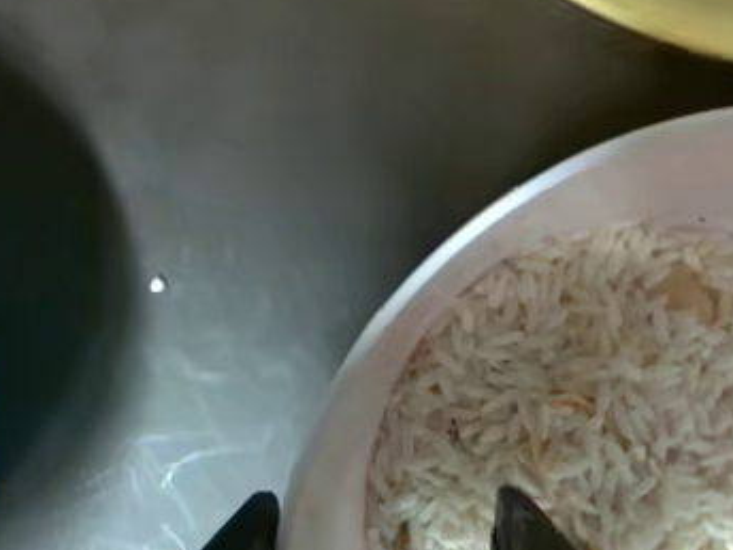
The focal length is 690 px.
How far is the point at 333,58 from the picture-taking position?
12.1cm

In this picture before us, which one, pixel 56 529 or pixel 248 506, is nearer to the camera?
pixel 248 506

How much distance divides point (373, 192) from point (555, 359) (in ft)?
0.138

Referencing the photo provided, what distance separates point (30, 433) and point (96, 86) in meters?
0.065

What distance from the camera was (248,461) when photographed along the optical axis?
127 mm

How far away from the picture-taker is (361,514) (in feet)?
0.357

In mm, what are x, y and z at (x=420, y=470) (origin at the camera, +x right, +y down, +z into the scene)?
(9, 32, 111)

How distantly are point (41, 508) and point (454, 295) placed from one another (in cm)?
8.9

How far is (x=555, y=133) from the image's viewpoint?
120mm

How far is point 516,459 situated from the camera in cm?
11.0

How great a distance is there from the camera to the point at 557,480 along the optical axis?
0.360 feet

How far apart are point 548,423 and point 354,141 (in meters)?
0.058

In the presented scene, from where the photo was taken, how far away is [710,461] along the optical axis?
0.111 meters

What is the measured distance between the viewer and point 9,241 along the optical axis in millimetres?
126

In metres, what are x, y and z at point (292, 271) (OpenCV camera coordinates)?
(-0.013, -0.001, 0.124)

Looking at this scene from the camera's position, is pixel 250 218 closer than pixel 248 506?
No

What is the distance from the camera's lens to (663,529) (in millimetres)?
110

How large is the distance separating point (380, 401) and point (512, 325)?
0.080 feet

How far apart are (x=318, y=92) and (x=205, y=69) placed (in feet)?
0.066

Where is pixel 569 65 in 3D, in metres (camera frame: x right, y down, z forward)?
(0.035, -0.036, 0.120)
